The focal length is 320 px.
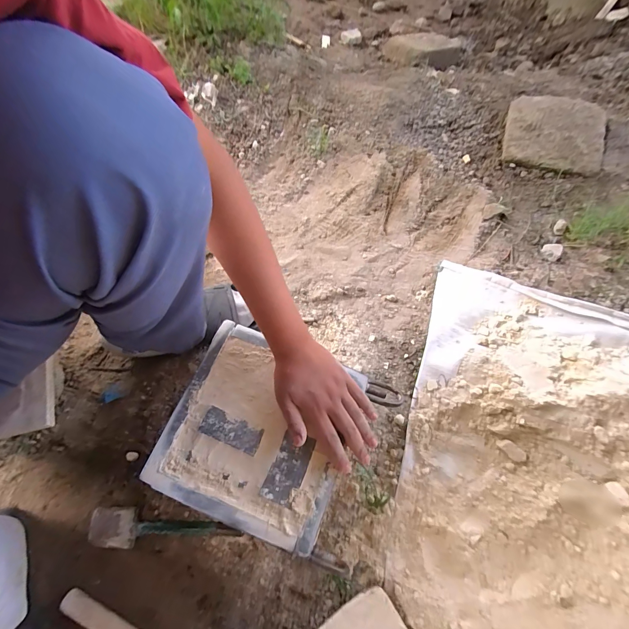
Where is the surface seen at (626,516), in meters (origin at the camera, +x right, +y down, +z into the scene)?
(0.464, 0.301, 0.486)

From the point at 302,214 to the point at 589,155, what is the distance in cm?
64.8

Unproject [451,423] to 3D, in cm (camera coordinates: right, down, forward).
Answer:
(23.5, 18.8, 55.6)

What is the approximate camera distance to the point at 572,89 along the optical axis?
0.92 metres

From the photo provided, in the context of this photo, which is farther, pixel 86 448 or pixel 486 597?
pixel 86 448

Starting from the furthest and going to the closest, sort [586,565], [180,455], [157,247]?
[586,565], [180,455], [157,247]

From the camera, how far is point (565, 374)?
56.1 centimetres

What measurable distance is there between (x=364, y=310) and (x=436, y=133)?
0.53m

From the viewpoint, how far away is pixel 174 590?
1.585 feet

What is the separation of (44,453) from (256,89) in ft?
3.04

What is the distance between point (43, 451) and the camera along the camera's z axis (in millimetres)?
549

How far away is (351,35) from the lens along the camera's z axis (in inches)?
50.17

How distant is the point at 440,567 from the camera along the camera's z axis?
0.48m

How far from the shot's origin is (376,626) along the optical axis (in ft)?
1.42

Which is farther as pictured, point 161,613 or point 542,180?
point 542,180

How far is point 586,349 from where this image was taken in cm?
57.8

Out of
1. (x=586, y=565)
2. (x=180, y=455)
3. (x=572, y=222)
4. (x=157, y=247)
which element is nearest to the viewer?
(x=157, y=247)

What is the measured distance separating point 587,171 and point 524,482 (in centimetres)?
67.0

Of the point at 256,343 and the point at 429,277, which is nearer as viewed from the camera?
the point at 256,343

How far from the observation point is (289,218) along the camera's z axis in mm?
736

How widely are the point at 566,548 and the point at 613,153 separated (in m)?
0.81

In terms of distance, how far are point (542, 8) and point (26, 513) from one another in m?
2.35

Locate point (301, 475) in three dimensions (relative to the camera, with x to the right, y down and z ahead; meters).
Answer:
(-0.018, 0.214, 0.429)
